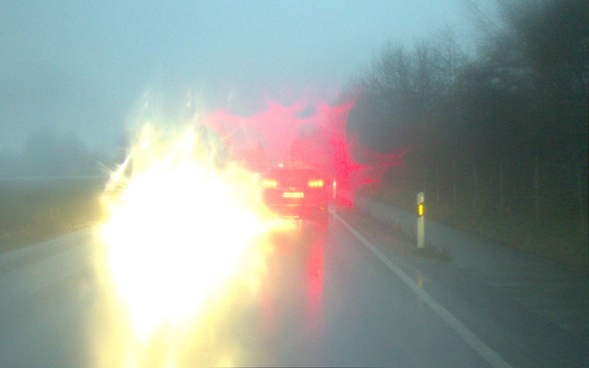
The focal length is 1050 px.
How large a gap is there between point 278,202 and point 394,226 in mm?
5024

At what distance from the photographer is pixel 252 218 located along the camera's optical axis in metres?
24.5

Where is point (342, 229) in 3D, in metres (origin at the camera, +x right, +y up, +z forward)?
(1.16, -1.13, 24.49)

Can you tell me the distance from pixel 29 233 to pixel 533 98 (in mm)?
14748

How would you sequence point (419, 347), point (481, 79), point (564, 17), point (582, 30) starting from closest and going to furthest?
point (419, 347) < point (564, 17) < point (582, 30) < point (481, 79)

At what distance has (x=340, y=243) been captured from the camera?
24534 mm

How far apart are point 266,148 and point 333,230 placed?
2.46 metres

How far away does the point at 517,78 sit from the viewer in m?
32.0

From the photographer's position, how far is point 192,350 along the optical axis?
8685 mm

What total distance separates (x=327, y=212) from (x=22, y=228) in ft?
28.0

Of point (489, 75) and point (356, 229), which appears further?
point (489, 75)

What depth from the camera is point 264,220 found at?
80.3 ft

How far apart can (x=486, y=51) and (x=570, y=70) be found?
9.92 metres

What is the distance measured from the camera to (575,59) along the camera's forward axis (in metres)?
24.0

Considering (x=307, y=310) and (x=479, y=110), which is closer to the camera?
(x=307, y=310)

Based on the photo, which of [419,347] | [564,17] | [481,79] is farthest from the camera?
[481,79]

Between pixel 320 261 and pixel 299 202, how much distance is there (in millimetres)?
1461

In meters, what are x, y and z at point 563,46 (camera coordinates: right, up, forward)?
(6.42, 3.16, 24.87)

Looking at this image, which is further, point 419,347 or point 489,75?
point 489,75

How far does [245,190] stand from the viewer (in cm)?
2444

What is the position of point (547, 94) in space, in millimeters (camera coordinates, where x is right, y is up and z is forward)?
(7373, 2462, 30411)

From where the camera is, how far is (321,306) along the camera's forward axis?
24.4m

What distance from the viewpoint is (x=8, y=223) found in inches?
1074
